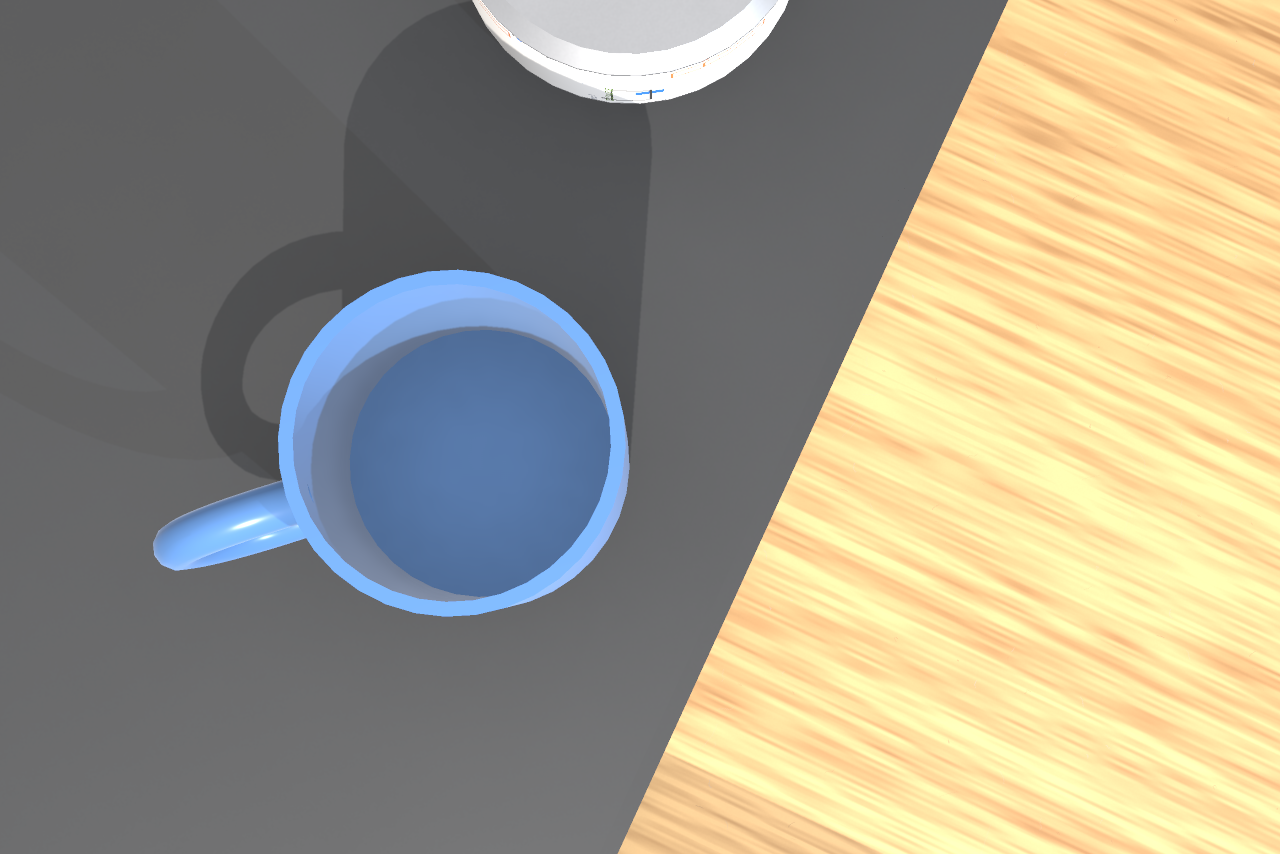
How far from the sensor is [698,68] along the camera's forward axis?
0.449 metres

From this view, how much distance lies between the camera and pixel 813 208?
47.2 cm

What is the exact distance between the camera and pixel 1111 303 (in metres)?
0.910

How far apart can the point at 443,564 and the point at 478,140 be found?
0.106 metres

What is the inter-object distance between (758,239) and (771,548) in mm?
444

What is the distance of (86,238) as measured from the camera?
473 millimetres

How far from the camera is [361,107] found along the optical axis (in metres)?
0.475

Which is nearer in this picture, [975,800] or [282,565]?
[282,565]

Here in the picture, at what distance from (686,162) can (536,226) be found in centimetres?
4.1

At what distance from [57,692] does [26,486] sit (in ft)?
0.167

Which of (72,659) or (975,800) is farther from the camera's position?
(975,800)

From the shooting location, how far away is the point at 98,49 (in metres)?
0.476

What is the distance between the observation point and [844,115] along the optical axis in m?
0.474

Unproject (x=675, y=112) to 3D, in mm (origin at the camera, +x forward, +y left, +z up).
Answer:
(474, -9, 78)

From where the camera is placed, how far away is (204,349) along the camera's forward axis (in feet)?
1.544

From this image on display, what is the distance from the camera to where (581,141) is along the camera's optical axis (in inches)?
18.66

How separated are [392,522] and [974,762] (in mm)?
501

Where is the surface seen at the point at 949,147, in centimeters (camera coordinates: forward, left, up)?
(91.6, -14.9, 13.4)

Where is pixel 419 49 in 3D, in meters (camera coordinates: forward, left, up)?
(0.476, 0.055, 0.094)

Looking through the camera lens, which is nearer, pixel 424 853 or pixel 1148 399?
pixel 424 853

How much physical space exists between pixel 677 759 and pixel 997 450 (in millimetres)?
210
